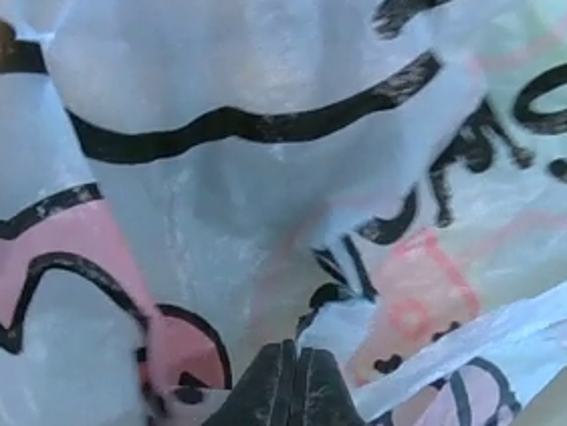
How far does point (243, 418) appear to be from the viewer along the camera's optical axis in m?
0.10

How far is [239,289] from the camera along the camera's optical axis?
0.21 meters

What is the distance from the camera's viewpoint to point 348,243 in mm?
218

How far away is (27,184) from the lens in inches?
6.27

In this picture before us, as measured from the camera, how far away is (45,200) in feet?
0.52

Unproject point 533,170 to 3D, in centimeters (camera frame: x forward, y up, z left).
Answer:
(23.5, 1.3, -7.4)

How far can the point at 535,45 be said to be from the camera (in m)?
0.23

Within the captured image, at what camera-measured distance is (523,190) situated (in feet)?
0.77

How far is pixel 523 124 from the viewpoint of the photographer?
0.763ft

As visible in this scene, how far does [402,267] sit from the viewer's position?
22.4cm

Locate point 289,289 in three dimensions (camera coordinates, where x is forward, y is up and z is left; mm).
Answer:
(217, -21, -1)
